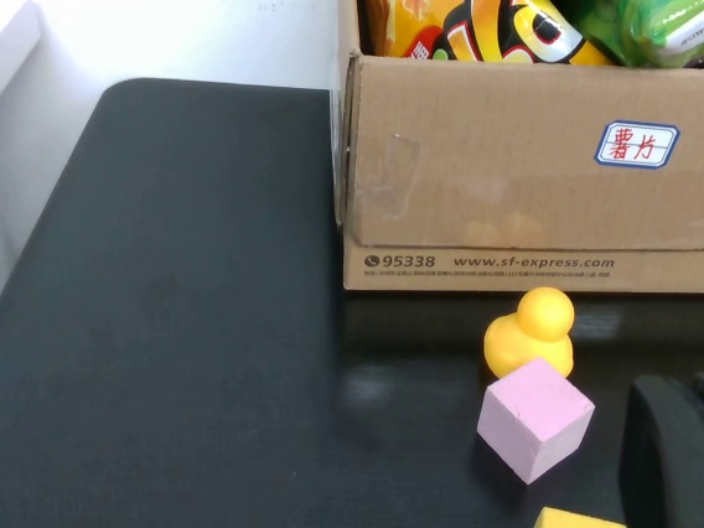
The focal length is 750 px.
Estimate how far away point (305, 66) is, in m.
0.631
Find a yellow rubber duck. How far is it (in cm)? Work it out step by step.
Location: (522, 336)
Edge pixels: (486, 332), (568, 332)
Size in the image = 568 - 486 = 82 px
True size ≈ 4.3 cm
Distance from the camera = focal length × true size / size in the image = 750 × 4.3 / 82 = 39.3 cm
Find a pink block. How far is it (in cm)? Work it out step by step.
Location: (536, 417)
Edge pixels: (499, 380), (569, 454)
Size in the image = √((569 - 499)² + (454 - 380)²) = 102 px
True size ≈ 4.9 cm
Distance from the camera = focal length × true size / size in the image = 750 × 4.9 / 102 = 36.0 cm
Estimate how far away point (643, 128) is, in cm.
37.6
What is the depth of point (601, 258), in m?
0.441
